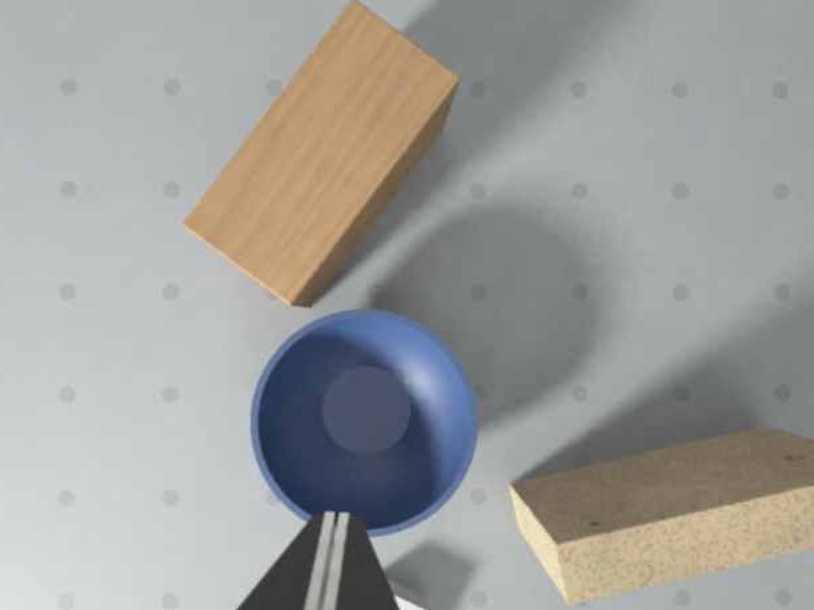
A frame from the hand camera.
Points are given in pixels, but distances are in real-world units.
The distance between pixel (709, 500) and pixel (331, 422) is 166 millimeters.
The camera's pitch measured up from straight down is 3 deg.
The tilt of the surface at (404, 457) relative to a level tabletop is 40 deg.
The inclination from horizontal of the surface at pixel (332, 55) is 0 deg.
